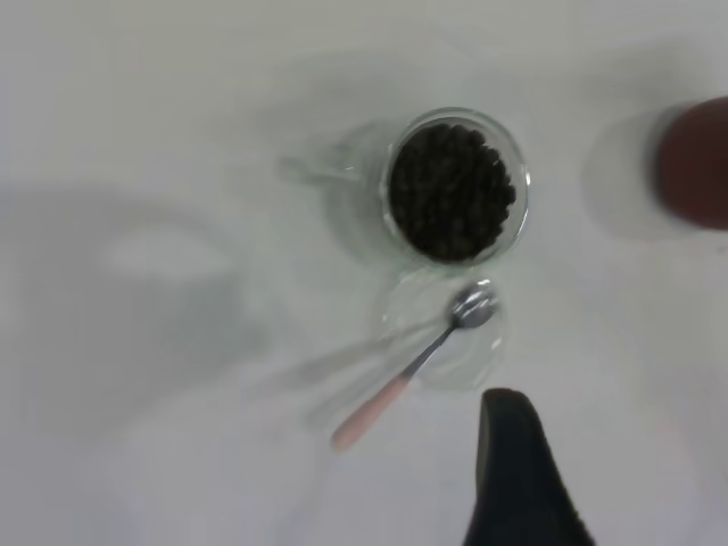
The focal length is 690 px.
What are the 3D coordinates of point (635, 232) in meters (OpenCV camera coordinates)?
(0.187, -0.035, 0.498)

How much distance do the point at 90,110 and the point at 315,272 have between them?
0.157 meters

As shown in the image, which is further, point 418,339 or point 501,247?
point 418,339

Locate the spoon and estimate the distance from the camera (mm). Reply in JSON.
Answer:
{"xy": [398, 387], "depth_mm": 451}

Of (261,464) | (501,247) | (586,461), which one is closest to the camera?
(501,247)

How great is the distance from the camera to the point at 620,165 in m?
0.494

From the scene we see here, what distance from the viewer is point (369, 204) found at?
0.442 metres

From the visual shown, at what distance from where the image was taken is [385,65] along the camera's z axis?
44.3 centimetres

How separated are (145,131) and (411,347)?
20.8 cm

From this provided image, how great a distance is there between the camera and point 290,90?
42.7cm

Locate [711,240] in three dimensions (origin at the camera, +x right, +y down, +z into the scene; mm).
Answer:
(250, -30, 517)

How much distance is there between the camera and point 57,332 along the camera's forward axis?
0.394 meters

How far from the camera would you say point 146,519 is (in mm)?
412

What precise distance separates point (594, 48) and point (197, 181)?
0.285 m

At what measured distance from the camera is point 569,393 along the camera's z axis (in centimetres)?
48.6

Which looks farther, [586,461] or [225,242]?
[586,461]

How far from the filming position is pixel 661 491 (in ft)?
1.667

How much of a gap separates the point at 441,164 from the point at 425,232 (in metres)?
0.038
